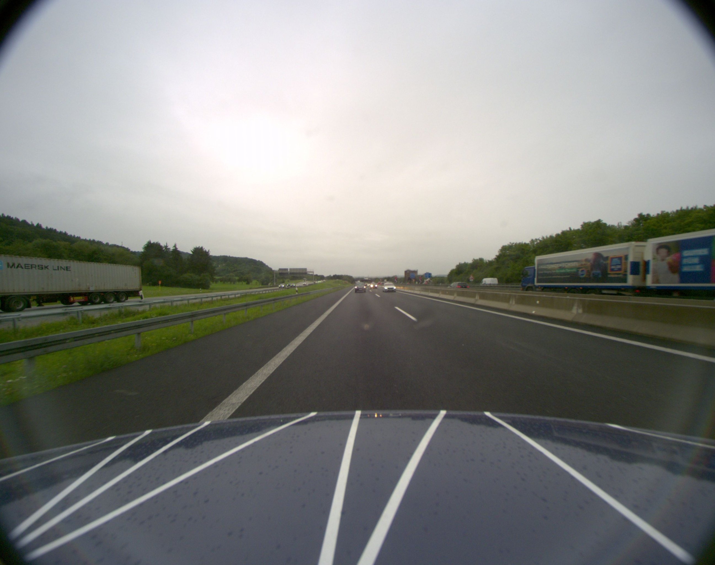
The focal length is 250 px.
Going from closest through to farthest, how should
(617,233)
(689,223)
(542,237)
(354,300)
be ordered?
(354,300) < (689,223) < (617,233) < (542,237)

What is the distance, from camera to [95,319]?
9.95 metres

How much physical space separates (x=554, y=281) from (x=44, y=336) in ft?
94.7

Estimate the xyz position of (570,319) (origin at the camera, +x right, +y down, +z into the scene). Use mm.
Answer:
(7103, 1141, 8424)

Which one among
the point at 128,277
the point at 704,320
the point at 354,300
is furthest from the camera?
the point at 128,277

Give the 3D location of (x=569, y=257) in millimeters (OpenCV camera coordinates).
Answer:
(15891, -2088, 18929)

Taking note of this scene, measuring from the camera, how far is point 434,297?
23473mm

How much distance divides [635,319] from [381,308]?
11007 millimetres

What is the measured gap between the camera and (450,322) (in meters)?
9.76

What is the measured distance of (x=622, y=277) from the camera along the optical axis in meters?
15.1

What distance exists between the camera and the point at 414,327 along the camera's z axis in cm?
904

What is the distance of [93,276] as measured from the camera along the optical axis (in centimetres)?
2171

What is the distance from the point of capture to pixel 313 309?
1645 centimetres

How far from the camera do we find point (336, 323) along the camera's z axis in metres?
10.3

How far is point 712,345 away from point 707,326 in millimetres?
396

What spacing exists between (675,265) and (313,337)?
18.1 meters

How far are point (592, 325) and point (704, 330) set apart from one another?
7.86 feet

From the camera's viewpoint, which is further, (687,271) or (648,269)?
(648,269)

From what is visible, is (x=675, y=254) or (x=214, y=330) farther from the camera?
(x=675, y=254)

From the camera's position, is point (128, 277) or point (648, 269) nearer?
point (648, 269)

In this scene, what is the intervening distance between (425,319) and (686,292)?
13.5 meters

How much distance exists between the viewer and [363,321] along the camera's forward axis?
10794mm

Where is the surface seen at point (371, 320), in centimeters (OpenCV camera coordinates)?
(56, 154, 1082)
